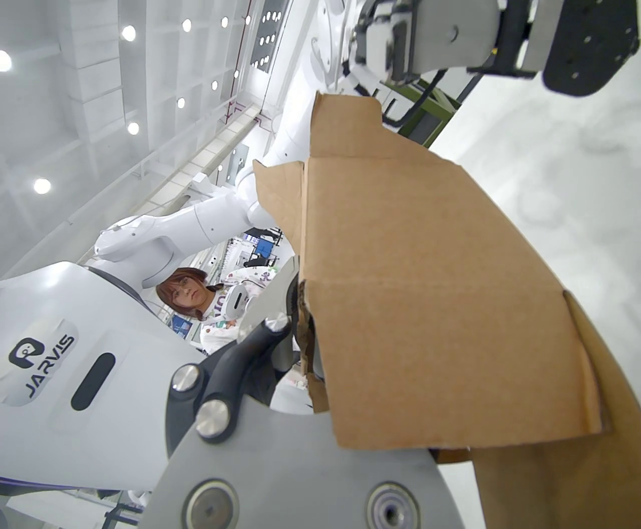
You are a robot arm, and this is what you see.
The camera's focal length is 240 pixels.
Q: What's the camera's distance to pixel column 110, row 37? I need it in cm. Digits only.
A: 312.6
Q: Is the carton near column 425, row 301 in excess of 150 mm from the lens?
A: no
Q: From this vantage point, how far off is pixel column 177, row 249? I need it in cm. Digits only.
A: 48.6
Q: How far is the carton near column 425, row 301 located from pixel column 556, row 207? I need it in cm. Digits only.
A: 27.1
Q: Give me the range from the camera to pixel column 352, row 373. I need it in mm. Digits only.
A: 53
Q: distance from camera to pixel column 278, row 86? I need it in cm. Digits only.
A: 585.4
